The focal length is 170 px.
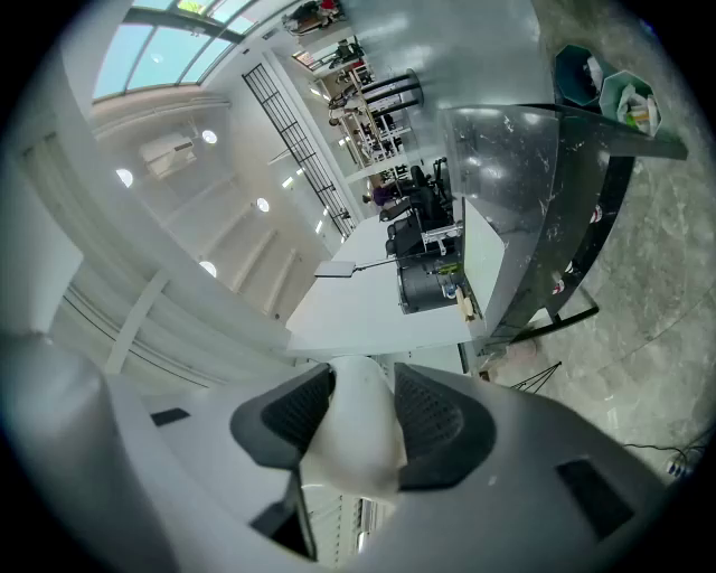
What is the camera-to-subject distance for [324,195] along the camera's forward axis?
6.462 meters

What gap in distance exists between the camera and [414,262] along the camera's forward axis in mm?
2052

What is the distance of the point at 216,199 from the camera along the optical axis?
440.4 centimetres

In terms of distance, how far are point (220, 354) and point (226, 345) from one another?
0.111m

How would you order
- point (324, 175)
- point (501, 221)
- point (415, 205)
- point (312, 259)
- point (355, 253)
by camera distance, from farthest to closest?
point (312, 259)
point (324, 175)
point (355, 253)
point (415, 205)
point (501, 221)

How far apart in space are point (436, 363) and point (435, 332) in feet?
13.371

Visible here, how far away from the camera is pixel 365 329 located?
165.2cm

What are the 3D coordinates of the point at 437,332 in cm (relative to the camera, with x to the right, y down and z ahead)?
(67.1, 43.6, 134.0)

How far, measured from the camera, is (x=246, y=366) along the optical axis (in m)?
1.564

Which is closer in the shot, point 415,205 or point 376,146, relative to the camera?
point 415,205

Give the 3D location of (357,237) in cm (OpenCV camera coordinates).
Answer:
(-6.5, -121.0, 448.9)

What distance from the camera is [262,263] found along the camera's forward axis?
6156 mm

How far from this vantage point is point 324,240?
26.627ft

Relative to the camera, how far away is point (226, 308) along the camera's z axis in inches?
53.97

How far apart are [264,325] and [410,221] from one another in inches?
109.99

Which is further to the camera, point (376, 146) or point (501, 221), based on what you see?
point (376, 146)

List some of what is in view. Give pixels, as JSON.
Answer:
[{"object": "white soap dish", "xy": [358, 431]}]

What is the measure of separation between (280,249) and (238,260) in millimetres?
2134
